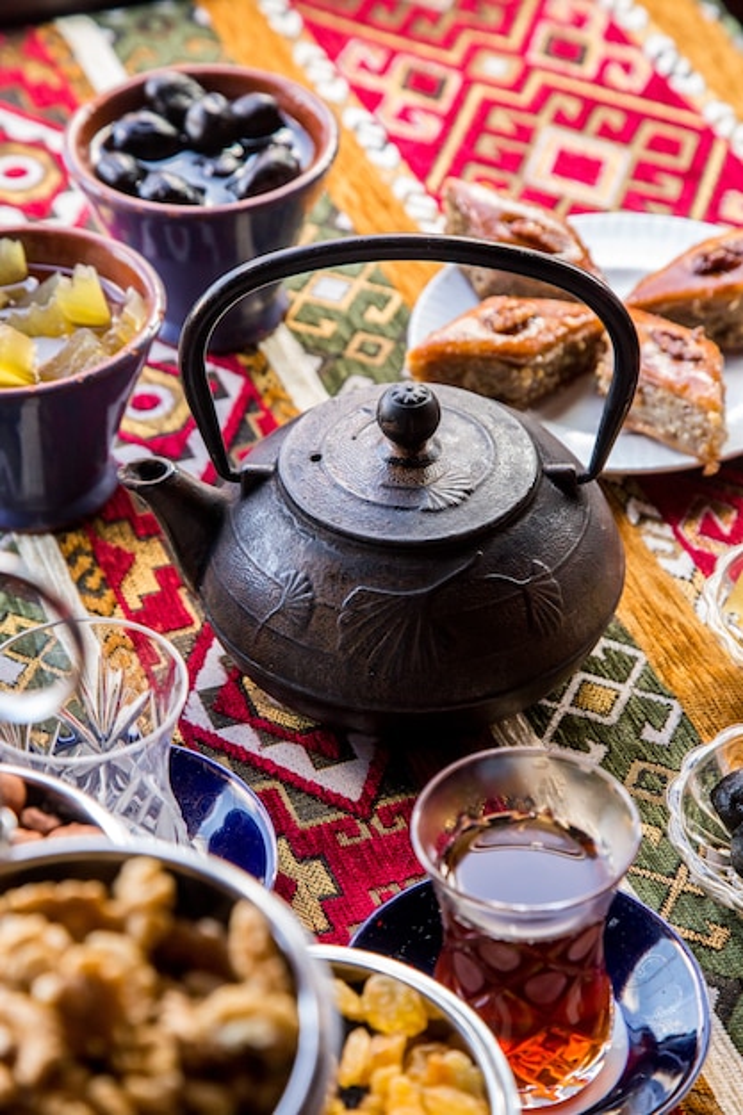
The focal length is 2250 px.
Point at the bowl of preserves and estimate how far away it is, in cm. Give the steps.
Pixel: (204, 179)
Edge pixels: (150, 72), (275, 325)
Span in the image = sqrt((275 - 150)^2 + (325 - 72)^2) = 282 px
Real span ≈ 11.4 cm
Depth = focal length * real span / span in the image = 2250 * 11.4 / 282 = 91.0 cm
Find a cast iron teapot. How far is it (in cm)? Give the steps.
Pixel: (400, 526)
Edge pixels: (129, 465), (617, 594)
Span in the image = sqrt((617 - 129)^2 + (594 - 465)^2) = 505 px
Real span ≈ 15.6 cm
Depth = focal length * real span / span in the image = 2250 * 15.6 / 505 = 69.5 cm
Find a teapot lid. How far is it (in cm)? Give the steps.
Pixel: (408, 463)
Edge pixels: (278, 463), (538, 463)
Span in the image = 538 - 278 = 260 px
Real span ≈ 8.1 cm
Depth = focal length * real span / span in the image = 2250 * 8.1 / 260 = 70.1 cm
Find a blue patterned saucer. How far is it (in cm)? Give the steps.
Pixel: (636, 992)
Edge pixels: (380, 907), (704, 1046)
Span in the image = sqrt((704 - 380)^2 + (1046 - 907)^2) = 353 px
Real span ≈ 10.0 cm
Depth = focal length * real span / span in the image = 2250 * 10.0 / 353 = 63.7 cm
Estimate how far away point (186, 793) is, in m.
0.700
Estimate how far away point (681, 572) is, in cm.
81.6
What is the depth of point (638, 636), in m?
0.788
